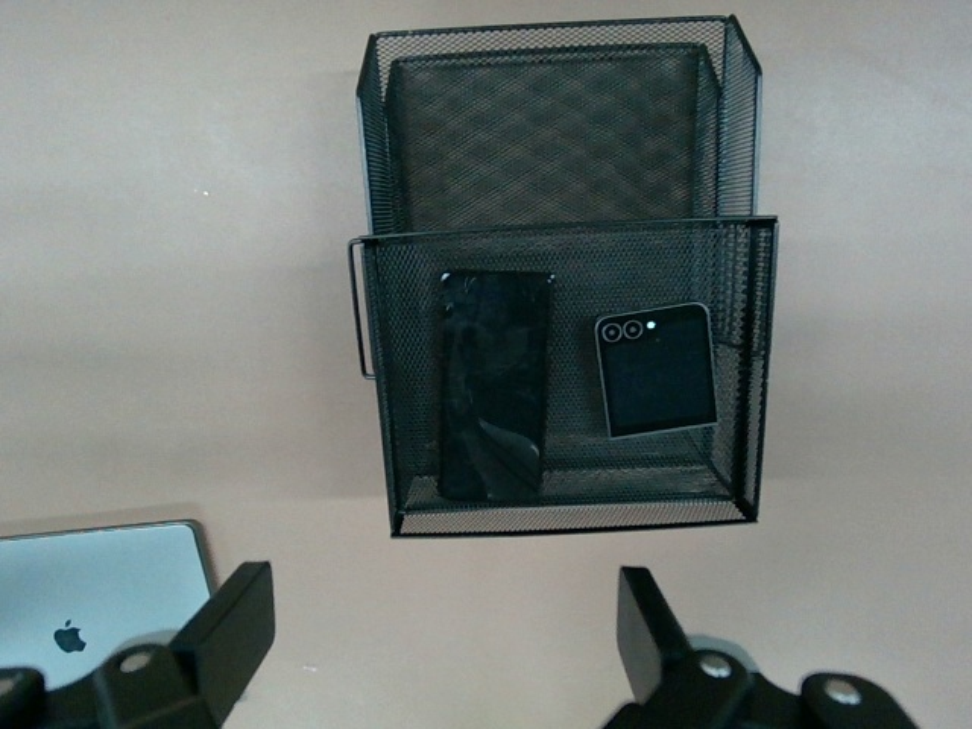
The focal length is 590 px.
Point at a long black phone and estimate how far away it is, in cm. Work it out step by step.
Location: (494, 385)
Edges: (489, 498), (498, 272)
Size in pixels = √((498 − 489)² + (498 − 272)²) = 226 px
Real size ≈ 15.2 cm
Depth = focal length × real size / size in pixels = 590 × 15.2 / 226 = 39.7 cm
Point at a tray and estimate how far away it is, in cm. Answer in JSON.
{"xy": [562, 274], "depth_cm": 37.5}
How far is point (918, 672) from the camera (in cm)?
60.0
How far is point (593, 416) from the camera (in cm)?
40.1
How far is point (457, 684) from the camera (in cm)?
61.0
